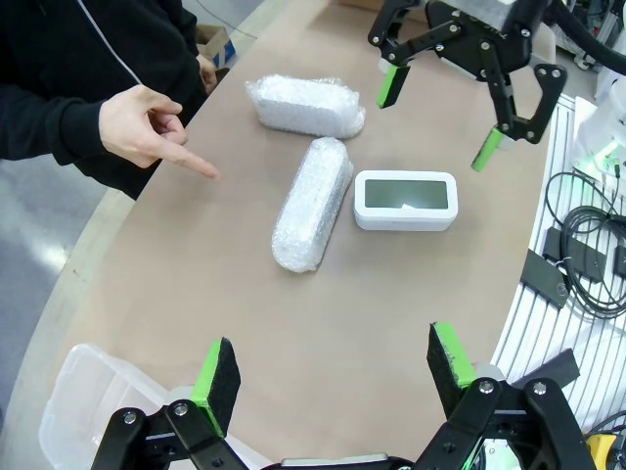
(1) Tell me the distance from the viewpoint to the spot at (242,278).
Solution: about 19 inches
(2) Do you think the spot at (37,342) or the spot at (142,53) is closer to the camera?
Solution: the spot at (142,53)
(3) How far is the spot at (72,179) to the spot at (37,342)?
Solution: about 37 inches
(4) What's the depth of the spot at (241,85) in this frame?
Solution: about 24 inches
